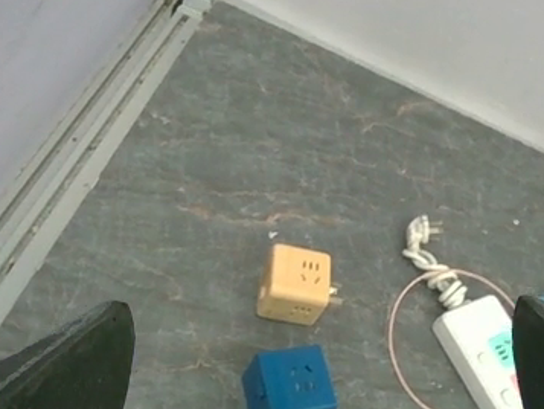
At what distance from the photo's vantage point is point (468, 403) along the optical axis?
638mm

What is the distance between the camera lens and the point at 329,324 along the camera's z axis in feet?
2.132

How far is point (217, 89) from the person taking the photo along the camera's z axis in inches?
31.17

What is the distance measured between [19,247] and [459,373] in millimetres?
444

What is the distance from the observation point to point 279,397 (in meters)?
0.531

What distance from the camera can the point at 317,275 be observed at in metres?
0.609

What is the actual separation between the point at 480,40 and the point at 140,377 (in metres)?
0.591

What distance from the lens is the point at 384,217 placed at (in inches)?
29.50

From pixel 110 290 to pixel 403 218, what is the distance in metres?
0.337

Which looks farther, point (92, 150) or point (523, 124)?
point (523, 124)

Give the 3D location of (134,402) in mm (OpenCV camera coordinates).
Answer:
(-114, 166, 557)

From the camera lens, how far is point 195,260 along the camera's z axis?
652mm

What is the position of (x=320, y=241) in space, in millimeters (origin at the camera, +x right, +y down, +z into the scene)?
(53, 40, 705)

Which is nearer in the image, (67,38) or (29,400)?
(29,400)

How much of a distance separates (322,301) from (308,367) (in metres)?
0.069

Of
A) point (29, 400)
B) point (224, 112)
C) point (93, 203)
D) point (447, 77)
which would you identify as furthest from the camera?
point (447, 77)

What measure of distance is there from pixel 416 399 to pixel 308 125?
13.64 inches

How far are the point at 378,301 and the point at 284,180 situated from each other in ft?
0.559

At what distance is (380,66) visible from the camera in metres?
0.900

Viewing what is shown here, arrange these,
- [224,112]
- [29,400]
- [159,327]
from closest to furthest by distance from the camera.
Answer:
[29,400]
[159,327]
[224,112]

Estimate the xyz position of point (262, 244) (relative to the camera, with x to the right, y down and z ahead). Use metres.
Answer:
(-0.008, 0.042, 0.683)

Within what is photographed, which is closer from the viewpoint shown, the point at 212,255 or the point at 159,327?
the point at 159,327

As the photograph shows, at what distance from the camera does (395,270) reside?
709 mm
